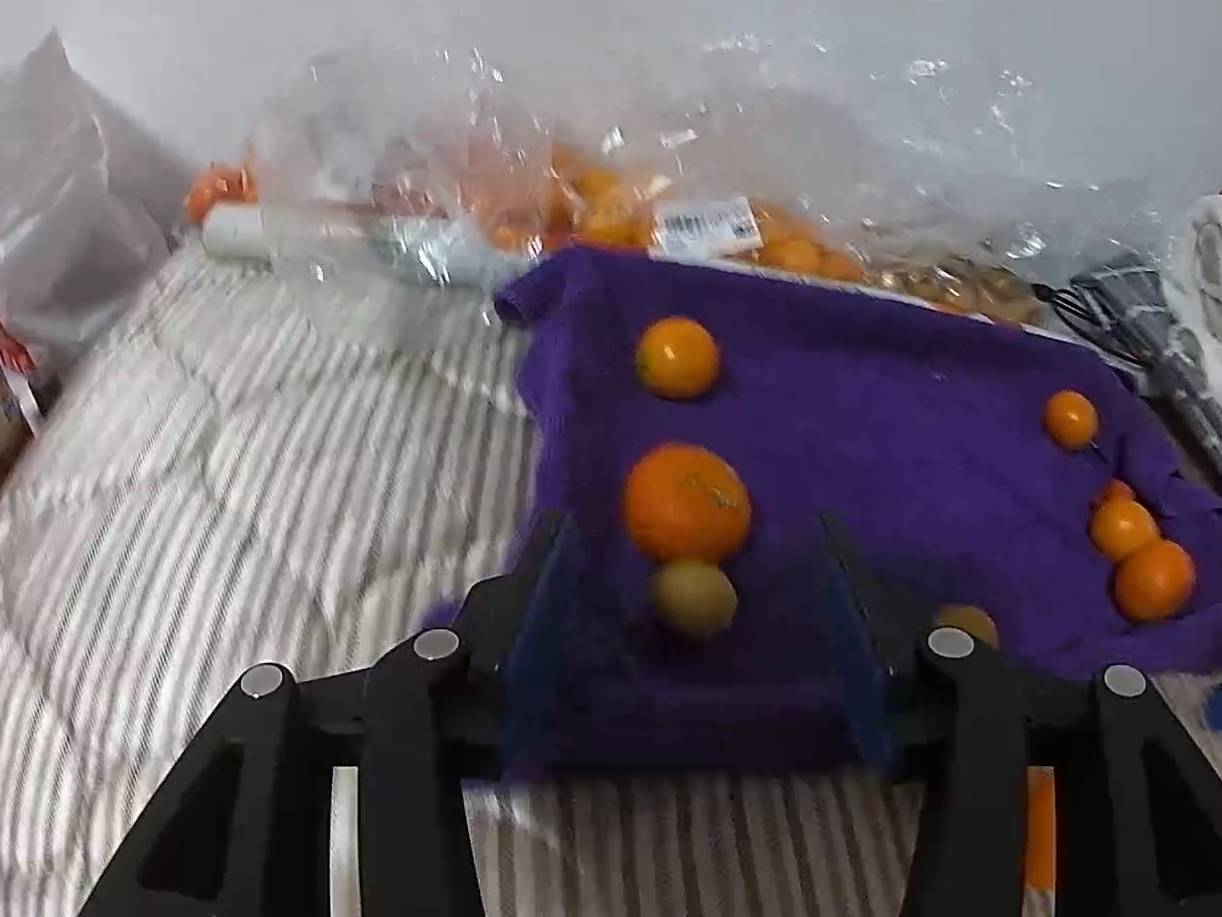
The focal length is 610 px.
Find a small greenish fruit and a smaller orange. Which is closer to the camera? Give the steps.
Small greenish fruit: pixel (695, 598), depth ≈ 16.3 cm
Smaller orange: pixel (678, 358), depth ≈ 24.4 cm
Compare the depths: 16.3 < 24.4
Answer: small greenish fruit
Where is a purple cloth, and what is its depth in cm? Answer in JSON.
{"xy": [902, 438], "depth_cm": 27.3}
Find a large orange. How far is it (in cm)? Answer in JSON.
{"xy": [688, 502], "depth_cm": 17.9}
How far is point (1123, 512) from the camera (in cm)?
22.7
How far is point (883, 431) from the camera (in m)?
0.274
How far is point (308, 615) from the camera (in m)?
0.147
